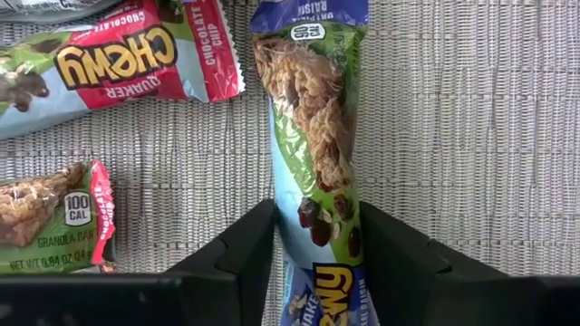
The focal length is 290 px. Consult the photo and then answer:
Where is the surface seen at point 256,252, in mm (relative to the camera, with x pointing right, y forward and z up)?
(-9, 72, -21)

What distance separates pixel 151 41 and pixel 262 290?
8.4 cm

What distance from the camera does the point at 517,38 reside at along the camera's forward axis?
0.380 feet

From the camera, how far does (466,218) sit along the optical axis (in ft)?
0.380

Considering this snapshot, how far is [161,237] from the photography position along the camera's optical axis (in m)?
0.112

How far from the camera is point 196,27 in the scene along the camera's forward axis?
9.7 centimetres

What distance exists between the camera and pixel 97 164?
0.105 meters

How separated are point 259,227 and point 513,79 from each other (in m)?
0.116

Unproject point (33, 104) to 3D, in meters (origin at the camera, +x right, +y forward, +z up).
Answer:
(-0.085, 0.095, 0.020)

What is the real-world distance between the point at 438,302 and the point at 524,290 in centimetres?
2.1

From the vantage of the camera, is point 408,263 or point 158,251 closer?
point 408,263

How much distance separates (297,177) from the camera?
0.088m

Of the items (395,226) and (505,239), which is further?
(505,239)

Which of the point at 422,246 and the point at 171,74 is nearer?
the point at 422,246

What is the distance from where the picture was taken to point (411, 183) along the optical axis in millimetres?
115

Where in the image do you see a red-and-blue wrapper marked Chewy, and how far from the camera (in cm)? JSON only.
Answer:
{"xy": [119, 54], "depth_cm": 9.3}

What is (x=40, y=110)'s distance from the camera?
9.6cm

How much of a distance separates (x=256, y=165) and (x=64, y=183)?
67 millimetres
